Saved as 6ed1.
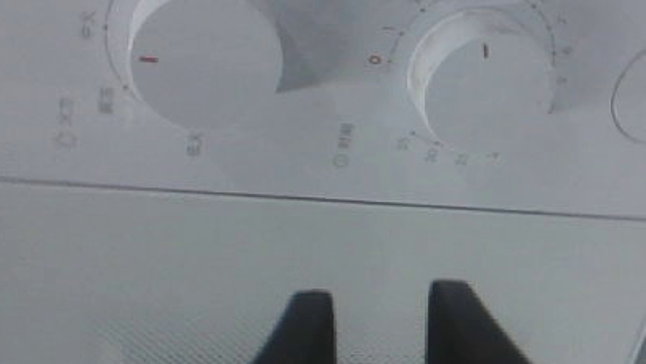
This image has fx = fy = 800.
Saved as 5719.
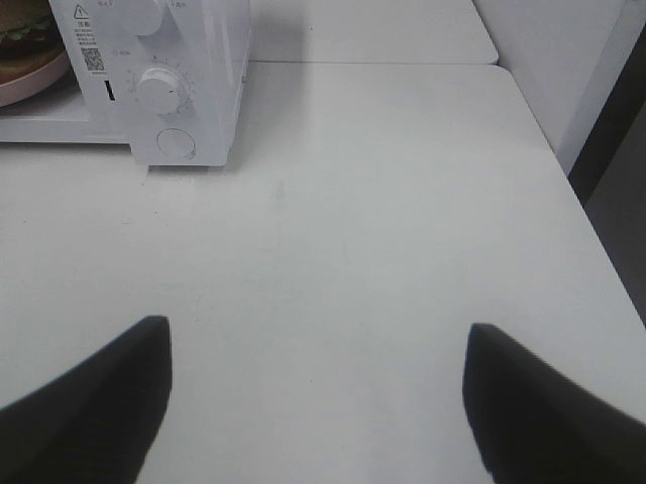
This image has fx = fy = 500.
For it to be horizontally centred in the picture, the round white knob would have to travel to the right.
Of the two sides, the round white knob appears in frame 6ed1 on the right.
